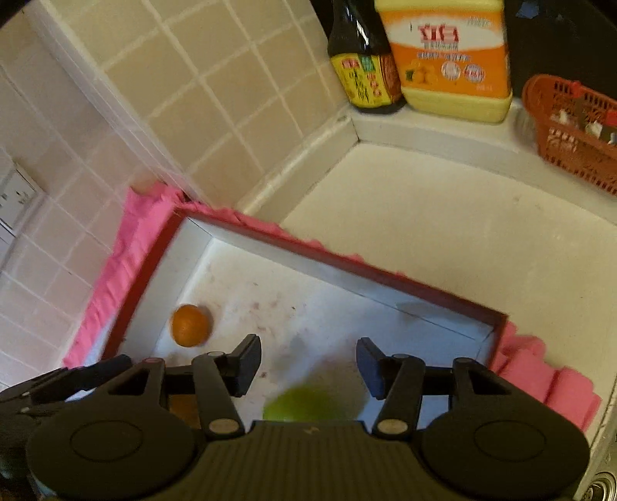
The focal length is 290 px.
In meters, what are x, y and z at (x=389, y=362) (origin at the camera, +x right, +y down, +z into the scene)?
(0.029, 0.032, 0.097)

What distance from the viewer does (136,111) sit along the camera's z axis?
0.20m

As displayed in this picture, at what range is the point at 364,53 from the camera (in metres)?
0.27

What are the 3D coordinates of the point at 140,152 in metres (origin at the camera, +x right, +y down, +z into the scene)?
(-0.243, -0.173, 0.336)

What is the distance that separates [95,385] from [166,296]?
5.38 inches

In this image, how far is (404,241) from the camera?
28.7cm

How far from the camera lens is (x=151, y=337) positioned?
28.9 centimetres

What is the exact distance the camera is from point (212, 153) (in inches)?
11.06

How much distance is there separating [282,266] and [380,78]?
0.26 metres

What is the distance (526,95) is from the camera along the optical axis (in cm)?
19.0

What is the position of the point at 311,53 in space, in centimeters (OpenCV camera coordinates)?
(0.3, -28.4, 29.4)

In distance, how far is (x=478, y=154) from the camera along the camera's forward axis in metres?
0.28

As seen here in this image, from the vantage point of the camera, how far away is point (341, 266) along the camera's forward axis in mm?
176

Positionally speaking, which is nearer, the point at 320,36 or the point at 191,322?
the point at 191,322

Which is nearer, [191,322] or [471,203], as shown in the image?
[191,322]

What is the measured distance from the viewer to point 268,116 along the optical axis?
1.000 feet

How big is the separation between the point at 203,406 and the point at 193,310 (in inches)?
8.29

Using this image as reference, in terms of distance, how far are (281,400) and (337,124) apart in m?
0.36

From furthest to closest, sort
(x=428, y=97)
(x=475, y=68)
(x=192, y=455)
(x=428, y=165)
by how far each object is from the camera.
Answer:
(x=428, y=165), (x=428, y=97), (x=475, y=68), (x=192, y=455)

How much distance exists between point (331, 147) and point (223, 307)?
10.32 inches

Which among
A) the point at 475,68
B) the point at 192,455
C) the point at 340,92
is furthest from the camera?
the point at 340,92

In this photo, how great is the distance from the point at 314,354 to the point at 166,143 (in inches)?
9.50
